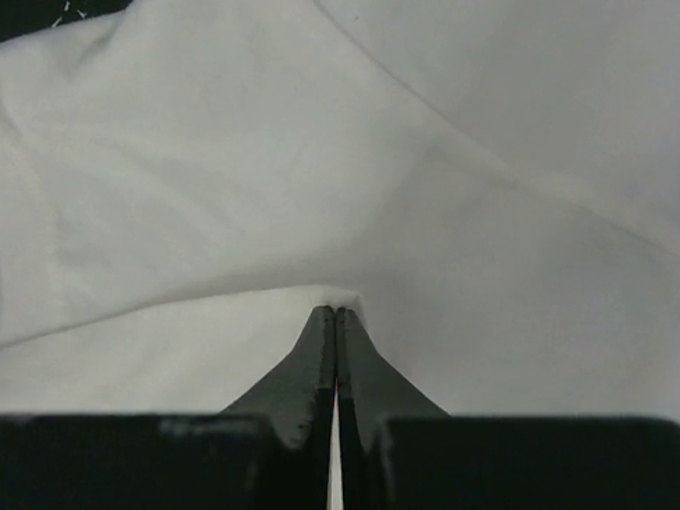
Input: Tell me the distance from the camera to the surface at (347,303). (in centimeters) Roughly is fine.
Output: 18 centimeters
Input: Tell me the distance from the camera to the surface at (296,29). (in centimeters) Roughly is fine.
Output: 17 centimeters
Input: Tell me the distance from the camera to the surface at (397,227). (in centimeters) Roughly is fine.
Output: 17 centimeters
